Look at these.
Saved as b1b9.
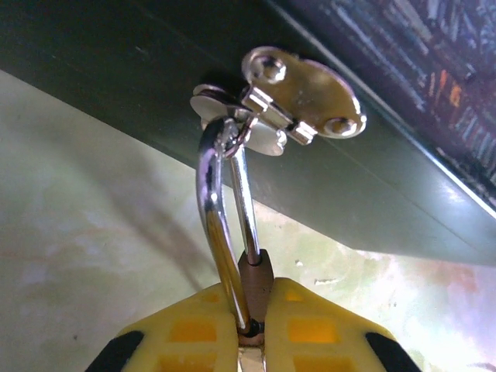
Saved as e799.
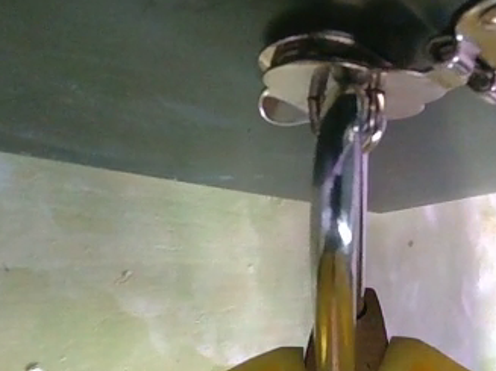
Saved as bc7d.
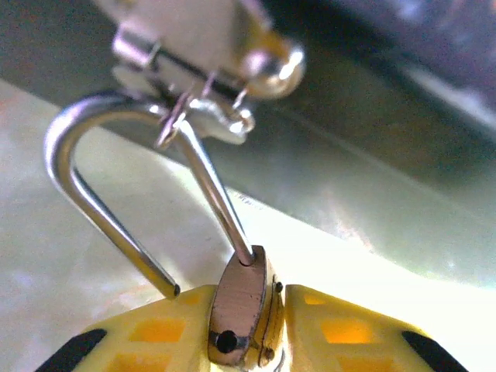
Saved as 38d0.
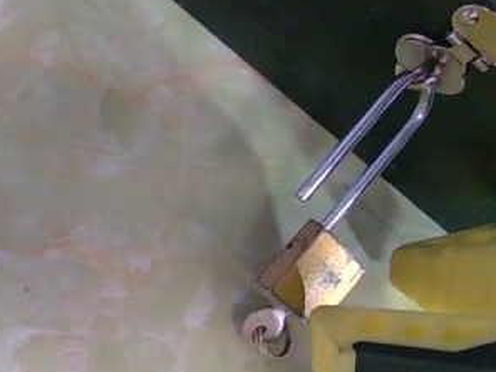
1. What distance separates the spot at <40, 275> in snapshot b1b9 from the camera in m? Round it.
around 0.09 m
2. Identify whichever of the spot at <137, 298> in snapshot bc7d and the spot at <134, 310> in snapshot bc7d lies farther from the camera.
the spot at <137, 298> in snapshot bc7d
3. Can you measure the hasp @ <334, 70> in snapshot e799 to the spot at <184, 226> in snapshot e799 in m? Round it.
around 0.10 m
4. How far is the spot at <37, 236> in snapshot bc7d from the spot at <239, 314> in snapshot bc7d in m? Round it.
around 0.06 m
